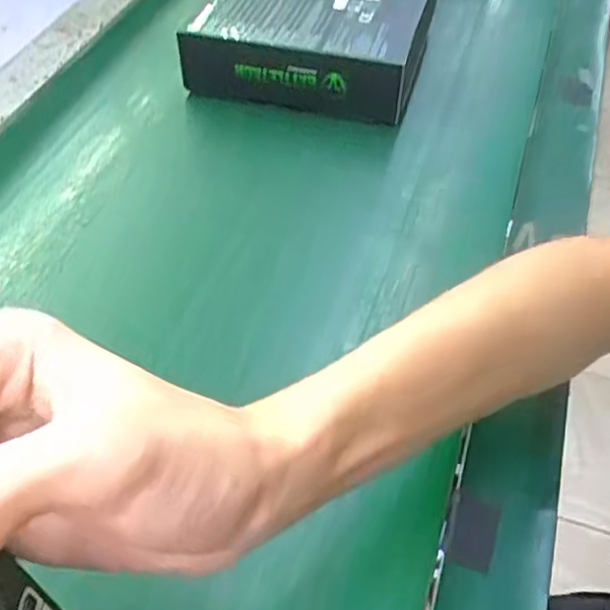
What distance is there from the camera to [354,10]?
0.536 metres

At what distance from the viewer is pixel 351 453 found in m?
0.224

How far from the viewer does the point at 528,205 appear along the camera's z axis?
2.033ft

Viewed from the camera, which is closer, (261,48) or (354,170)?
(261,48)

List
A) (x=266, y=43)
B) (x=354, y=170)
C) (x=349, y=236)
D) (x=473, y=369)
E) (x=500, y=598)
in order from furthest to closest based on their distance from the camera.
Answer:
(x=349, y=236) > (x=354, y=170) > (x=266, y=43) > (x=500, y=598) > (x=473, y=369)

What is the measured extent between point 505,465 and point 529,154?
29.9cm

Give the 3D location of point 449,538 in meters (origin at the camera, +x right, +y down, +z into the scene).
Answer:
(0.071, 0.114, 0.330)

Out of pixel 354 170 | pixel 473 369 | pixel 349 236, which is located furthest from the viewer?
pixel 349 236

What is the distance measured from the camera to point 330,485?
21.9 cm

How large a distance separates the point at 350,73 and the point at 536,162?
18.1 centimetres

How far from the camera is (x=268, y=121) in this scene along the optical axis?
56.0cm

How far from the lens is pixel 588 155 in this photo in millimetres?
562

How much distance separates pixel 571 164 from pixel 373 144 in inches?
6.69

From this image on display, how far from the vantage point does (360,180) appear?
574 millimetres

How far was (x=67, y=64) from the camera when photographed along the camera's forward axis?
0.583m

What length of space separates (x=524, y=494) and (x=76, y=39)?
52.9 centimetres

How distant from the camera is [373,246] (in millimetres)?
647

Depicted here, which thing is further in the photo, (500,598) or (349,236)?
(349,236)

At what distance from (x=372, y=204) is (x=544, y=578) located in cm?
35.3

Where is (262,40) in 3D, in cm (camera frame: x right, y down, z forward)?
(-3.2, -20.0, 50.3)

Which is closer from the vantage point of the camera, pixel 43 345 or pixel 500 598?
pixel 43 345

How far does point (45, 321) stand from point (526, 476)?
26.7 cm

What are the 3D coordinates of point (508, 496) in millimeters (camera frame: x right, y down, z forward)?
(104, 98, 347)
